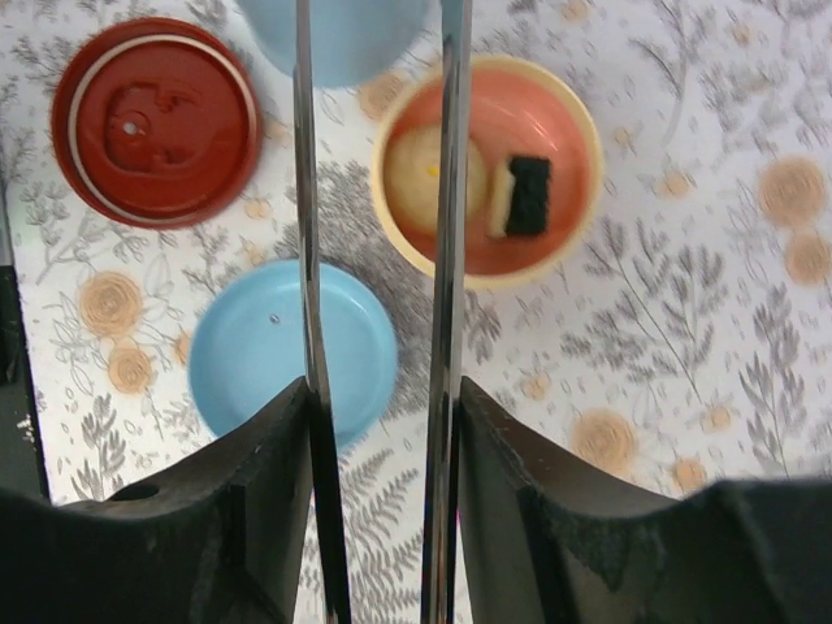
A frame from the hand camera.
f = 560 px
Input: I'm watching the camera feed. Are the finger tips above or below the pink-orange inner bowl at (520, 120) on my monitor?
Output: below
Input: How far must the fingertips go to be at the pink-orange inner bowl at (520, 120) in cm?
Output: about 22.3 centimeters
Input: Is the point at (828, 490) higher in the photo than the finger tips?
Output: no
